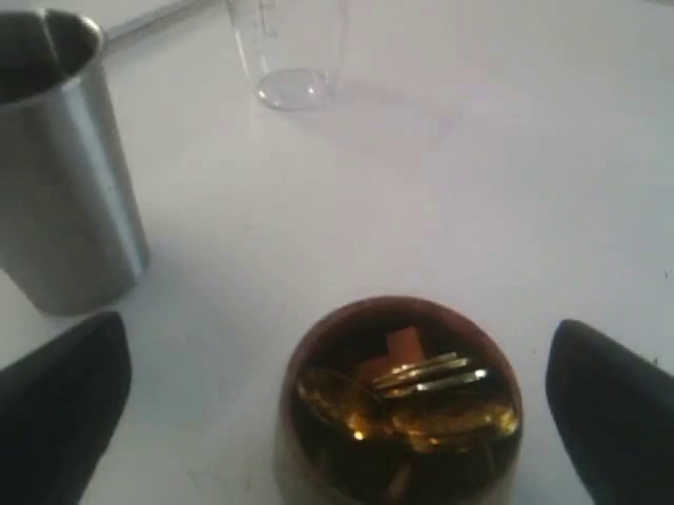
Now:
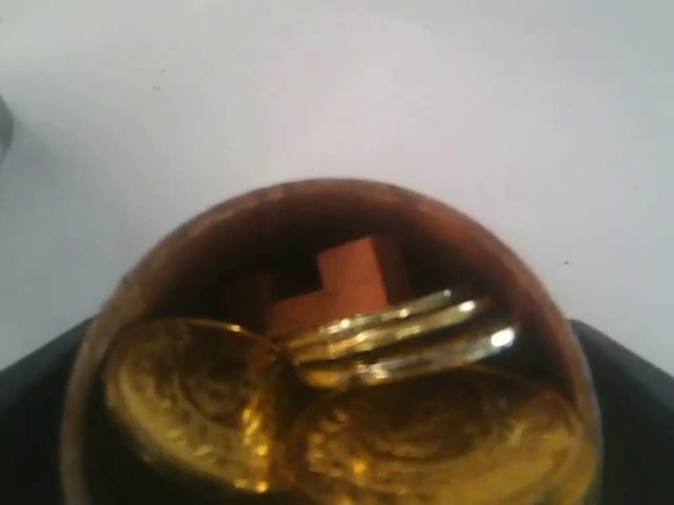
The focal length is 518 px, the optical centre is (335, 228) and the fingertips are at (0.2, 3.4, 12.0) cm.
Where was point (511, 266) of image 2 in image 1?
[485, 342]
